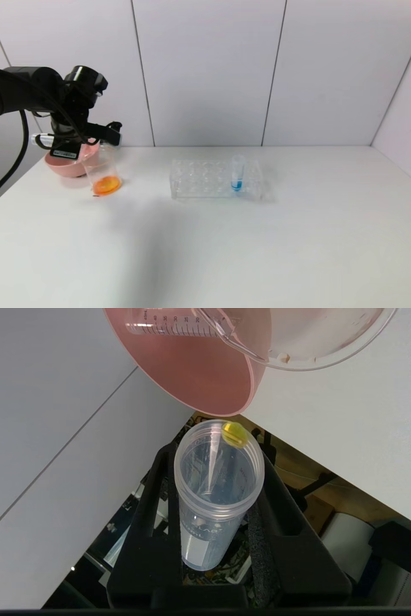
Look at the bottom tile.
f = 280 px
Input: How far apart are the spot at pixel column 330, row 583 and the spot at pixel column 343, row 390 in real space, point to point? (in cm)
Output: 23.2 centimetres.
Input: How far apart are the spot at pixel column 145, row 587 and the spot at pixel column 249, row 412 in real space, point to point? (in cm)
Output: 34.4 centimetres.
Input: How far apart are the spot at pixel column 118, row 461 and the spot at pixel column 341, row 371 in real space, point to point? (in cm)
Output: 44.8 centimetres.
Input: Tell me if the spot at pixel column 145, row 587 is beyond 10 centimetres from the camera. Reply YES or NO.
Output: NO.
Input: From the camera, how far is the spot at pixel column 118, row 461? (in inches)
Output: 22.3 inches.
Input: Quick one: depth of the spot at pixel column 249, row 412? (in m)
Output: 0.386 metres.
